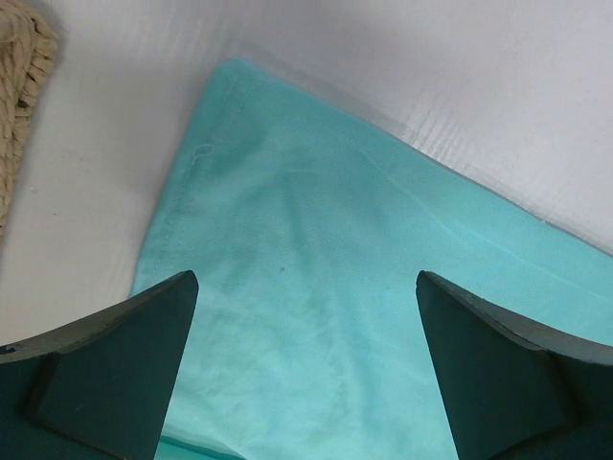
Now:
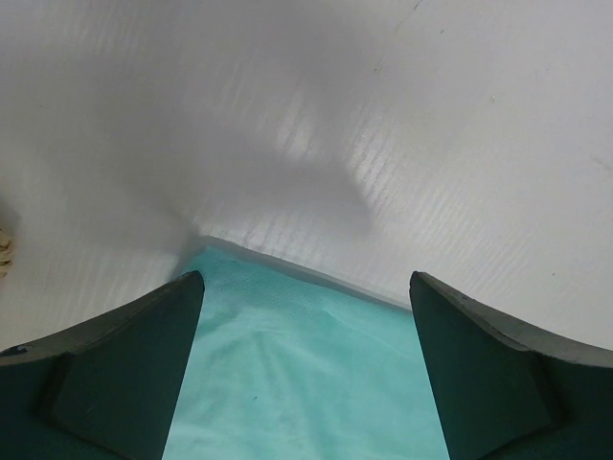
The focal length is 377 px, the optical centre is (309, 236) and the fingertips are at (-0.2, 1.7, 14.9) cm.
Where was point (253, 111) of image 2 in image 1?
out of view
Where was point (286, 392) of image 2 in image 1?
[317, 264]
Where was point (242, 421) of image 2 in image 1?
[268, 296]
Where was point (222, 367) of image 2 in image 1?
[248, 219]
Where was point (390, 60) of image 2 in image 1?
out of view
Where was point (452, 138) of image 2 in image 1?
out of view
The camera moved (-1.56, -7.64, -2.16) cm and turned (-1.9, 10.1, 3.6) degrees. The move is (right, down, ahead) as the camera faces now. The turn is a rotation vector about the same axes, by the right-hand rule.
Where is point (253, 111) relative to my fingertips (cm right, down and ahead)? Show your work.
Same point in image 1: out of view, so can't triangulate
Depth by eye: about 13.5 cm
Right of the camera = (x - centre x) * depth / focal length = (253 - 309) * 13.5 / 377 = -2.0 cm
Down from the camera = (y - centre y) * depth / focal length = (111 - 236) * 13.5 / 377 = -4.5 cm
From the fingertips = (right, down, depth) - fingertips = (-2.0, -4.5, 13.5) - (-0.2, 1.7, 14.9) = (-1.8, -6.2, -1.4) cm
Between the fingers? no
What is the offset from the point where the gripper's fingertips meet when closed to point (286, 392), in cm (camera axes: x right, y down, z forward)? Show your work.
Same point in image 1: (317, 264)
Lens distortion: small
Without the rotation = (317, 264) rotated by (1.9, -10.1, -3.6) degrees = (252, 253)
Disparity in y = 253 - 392 = -139 px
Pixels from centre = 253 - 236 = 17 px
Depth = (focal length * move down - pixels from centre * move ahead) / disparity = (377 * (-7.64) - 17 * (-2.16)) / (-139) = (-2880.28 - (-36.72)) / (-139) = -2843.56 / (-139) = 20.5 cm
Right of the camera = (x - centre x) * depth / focal length = (286 - 309) * 20.5 / 377 = -1.3 cm
Down from the camera = (y - centre y) * depth / focal length = (392 - 236) * 20.5 / 377 = 8.5 cm
From the fingertips = (right, down, depth) - fingertips = (-1.3, 8.5, 20.5) - (-0.2, 1.7, 14.9) = (-1.1, 6.8, 5.6) cm
Between the fingers? no
